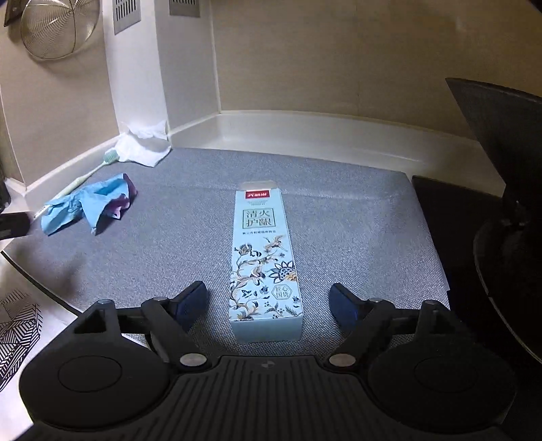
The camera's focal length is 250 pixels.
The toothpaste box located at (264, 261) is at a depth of 14 centimeters.
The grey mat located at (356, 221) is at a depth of 22 centimeters.
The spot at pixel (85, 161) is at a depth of 35 centimeters.
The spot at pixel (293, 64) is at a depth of 38 centimeters.
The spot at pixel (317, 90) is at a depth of 40 centimeters.
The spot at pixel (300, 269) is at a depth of 18 centimeters.
